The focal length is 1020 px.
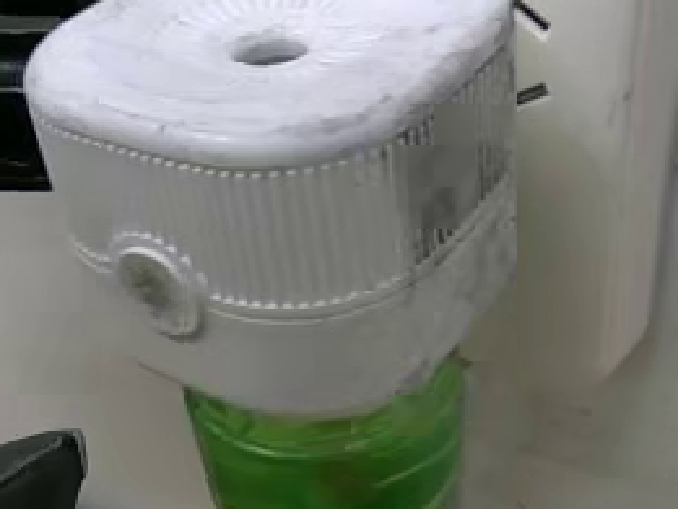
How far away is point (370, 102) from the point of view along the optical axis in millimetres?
112

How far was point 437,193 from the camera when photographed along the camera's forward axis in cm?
12.2

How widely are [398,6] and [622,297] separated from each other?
0.078m

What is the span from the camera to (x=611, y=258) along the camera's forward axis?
17.9 cm

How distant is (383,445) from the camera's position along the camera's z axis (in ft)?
0.495

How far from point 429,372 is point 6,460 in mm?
64

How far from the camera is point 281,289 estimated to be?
0.116 metres

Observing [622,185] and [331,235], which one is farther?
[622,185]

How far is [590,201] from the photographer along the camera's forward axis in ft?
0.566

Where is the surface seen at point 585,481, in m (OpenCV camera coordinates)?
(0.063, 0.058, 0.255)

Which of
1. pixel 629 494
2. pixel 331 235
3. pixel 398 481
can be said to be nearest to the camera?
pixel 331 235

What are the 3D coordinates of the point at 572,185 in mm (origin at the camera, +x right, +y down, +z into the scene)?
(39, -11, 172)

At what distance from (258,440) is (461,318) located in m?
0.034

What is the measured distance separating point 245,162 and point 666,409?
15.0 centimetres

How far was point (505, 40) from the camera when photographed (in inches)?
5.38

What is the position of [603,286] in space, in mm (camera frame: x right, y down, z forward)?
(47, 6, 183)

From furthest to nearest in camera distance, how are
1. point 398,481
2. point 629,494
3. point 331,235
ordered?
point 629,494, point 398,481, point 331,235

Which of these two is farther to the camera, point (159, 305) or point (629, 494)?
point (629, 494)

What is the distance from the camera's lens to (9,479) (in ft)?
0.273

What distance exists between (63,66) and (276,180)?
0.112 feet

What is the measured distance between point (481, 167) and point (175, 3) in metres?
0.046

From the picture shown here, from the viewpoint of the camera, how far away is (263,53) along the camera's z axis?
131 mm
